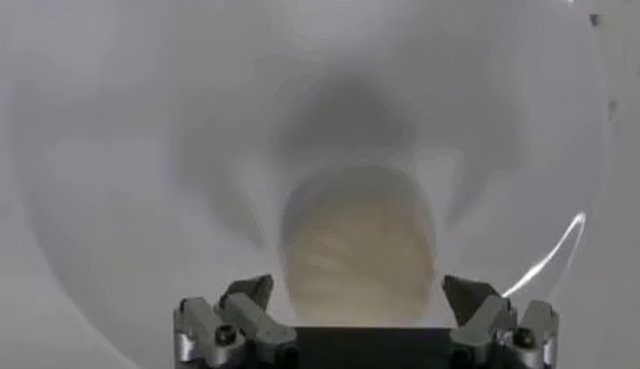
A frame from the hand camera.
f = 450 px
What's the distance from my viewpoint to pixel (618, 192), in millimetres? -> 271mm, roughly.
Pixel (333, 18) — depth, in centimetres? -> 25.0cm.
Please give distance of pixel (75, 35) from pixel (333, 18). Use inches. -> 5.4in
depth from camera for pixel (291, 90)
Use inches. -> 9.9in, roughly.
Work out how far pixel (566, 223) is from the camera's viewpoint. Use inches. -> Estimated at 10.3in.
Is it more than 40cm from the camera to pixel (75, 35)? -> no
